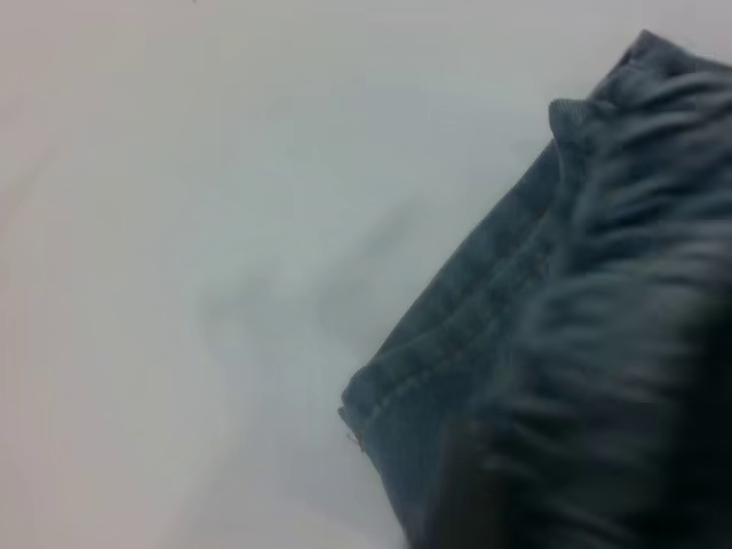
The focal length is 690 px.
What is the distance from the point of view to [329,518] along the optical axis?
0.880ft

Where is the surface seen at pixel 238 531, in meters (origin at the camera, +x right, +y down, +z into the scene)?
(-0.049, 0.102, 0.286)

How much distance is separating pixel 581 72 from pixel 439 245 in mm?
88

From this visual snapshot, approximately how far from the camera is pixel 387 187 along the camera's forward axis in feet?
1.00

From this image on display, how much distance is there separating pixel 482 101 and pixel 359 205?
2.69 inches

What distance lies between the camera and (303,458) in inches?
11.12

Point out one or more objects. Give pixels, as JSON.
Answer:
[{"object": "hem", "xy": [458, 355]}]

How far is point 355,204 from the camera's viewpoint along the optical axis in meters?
0.31

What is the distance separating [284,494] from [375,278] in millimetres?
96

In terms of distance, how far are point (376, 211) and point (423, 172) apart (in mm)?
26

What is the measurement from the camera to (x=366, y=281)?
29.5cm

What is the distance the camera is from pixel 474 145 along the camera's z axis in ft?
0.96

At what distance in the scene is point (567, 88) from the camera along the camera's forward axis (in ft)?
0.92

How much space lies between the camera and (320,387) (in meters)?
0.29

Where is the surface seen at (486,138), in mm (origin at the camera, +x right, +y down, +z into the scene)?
(53, -59, 290)
